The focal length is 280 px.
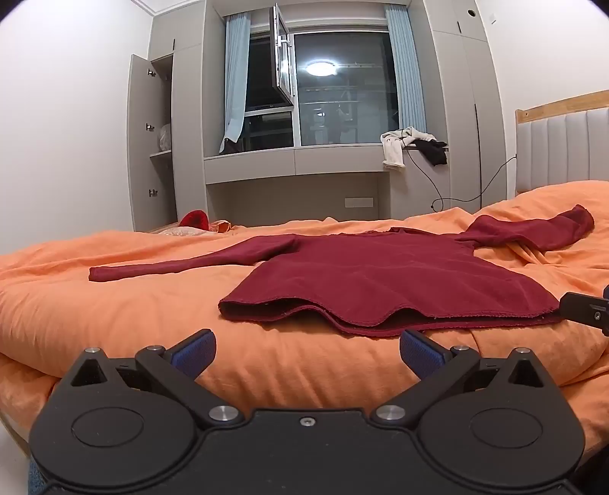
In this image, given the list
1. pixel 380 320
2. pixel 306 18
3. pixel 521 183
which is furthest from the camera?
pixel 306 18

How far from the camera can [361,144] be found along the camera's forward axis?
189.0 centimetres

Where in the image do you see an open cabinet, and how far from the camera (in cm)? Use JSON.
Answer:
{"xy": [152, 144], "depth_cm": 201.4}

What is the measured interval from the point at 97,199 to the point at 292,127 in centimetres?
182.1

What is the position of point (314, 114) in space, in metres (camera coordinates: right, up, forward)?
(0.021, 1.502, 2.587)

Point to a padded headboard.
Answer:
(563,149)

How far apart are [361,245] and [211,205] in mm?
1824

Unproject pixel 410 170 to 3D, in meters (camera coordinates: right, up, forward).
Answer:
(0.701, 0.665, 1.881)

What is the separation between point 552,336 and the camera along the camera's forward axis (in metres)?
0.222

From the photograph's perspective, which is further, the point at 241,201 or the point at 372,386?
the point at 241,201

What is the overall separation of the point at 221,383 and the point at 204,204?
2.050 m

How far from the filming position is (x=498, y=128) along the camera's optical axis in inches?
67.80

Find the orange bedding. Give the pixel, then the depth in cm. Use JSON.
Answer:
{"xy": [114, 311], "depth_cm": 26.3}

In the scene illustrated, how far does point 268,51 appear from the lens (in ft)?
7.394

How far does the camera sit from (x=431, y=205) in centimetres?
192.5

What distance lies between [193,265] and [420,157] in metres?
1.846

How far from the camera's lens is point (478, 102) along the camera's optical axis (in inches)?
66.77

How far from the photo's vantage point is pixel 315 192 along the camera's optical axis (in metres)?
2.511

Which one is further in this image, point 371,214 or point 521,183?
point 371,214

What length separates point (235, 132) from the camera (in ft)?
6.903
